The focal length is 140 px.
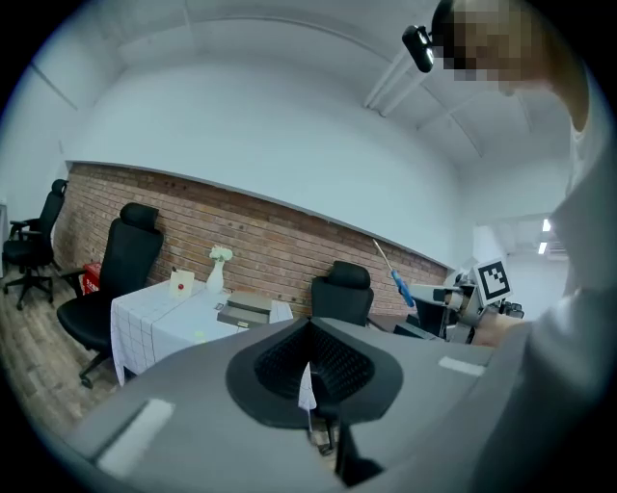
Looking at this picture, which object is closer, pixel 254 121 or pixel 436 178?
pixel 254 121

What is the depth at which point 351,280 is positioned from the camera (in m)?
1.00

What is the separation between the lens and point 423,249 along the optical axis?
1.22 metres

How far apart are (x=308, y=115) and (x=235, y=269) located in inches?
52.72

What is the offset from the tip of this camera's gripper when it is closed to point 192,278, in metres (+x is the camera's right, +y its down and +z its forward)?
(-0.622, 0.124, 0.539)

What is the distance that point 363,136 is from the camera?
108.4 centimetres

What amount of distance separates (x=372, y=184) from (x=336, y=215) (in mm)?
445

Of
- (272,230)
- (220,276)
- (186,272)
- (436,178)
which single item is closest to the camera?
(186,272)

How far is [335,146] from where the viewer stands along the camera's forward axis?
3.304ft

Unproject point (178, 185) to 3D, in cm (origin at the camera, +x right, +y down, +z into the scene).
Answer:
(-97.2, -45.7, 84.1)

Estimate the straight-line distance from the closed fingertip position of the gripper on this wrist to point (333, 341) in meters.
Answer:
0.04

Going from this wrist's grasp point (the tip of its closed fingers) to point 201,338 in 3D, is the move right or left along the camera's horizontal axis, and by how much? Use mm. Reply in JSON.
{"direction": "left", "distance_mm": 370}

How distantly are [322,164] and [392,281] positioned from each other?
121.8cm

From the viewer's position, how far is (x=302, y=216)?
1.07 metres

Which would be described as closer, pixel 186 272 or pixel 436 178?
pixel 186 272

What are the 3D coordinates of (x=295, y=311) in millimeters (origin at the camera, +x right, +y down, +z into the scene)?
(-90, 495, 1031)

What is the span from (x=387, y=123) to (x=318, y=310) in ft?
6.37

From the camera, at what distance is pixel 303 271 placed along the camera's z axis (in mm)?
1057

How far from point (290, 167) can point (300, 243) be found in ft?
1.77

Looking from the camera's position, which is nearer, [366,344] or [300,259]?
[366,344]

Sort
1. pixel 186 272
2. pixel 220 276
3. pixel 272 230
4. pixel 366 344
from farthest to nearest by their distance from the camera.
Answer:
pixel 272 230 → pixel 220 276 → pixel 186 272 → pixel 366 344

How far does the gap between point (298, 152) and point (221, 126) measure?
0.62 m

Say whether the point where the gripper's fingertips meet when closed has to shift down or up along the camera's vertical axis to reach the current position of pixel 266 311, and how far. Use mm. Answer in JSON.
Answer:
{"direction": "down", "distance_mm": 289}

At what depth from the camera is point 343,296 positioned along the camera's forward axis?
1.00 meters

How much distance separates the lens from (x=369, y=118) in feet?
3.67

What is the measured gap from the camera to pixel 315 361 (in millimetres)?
90

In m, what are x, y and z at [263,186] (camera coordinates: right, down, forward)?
(-0.279, -0.379, 0.869)
